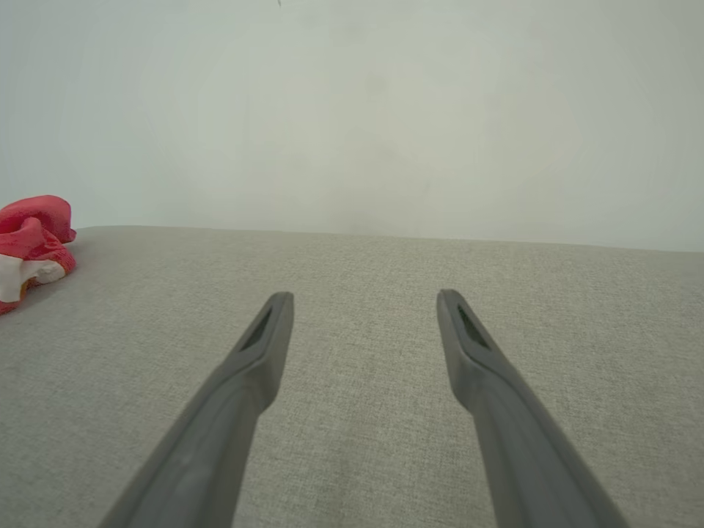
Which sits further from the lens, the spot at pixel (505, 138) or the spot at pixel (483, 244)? the spot at pixel (505, 138)
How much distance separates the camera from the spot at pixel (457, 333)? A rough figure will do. 0.09 meters
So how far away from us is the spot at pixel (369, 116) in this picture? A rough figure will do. 0.50 meters
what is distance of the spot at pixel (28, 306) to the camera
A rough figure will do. 0.33 meters
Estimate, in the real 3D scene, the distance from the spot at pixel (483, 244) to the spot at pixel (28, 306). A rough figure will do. 0.42 meters
